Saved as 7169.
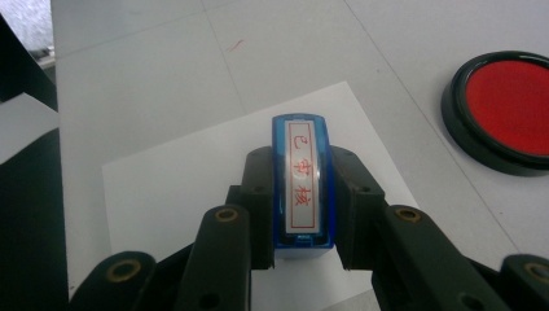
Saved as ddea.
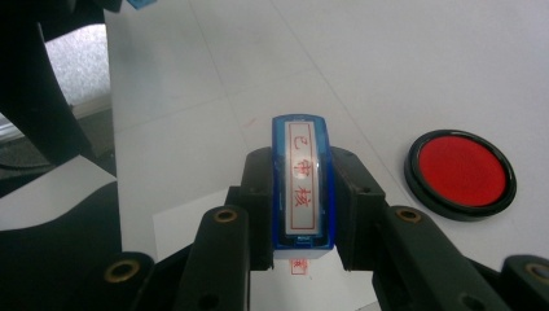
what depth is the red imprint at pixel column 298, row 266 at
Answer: 7.1 inches
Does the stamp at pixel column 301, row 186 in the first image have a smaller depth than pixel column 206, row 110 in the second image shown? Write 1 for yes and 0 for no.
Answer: 1
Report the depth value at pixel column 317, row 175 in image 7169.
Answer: 3.6 inches
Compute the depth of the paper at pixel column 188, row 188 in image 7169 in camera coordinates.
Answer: 5.8 inches
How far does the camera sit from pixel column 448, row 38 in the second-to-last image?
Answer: 6.9 inches
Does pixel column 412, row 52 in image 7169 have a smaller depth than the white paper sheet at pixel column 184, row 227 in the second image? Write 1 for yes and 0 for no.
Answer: 1
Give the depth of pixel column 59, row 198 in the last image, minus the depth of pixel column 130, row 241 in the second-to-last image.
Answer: 4.7 inches
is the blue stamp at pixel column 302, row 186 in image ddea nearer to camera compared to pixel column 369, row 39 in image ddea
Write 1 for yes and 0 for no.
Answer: 1
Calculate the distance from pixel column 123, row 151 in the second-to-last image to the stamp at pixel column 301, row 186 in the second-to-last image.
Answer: 4.6 inches
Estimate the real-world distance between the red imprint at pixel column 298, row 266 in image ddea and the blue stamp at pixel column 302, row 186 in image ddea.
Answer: 4.3 inches
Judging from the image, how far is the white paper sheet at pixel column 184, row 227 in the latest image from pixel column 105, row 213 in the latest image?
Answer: 3.6 inches
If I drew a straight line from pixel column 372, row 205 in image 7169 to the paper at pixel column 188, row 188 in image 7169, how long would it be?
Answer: 4.0 inches
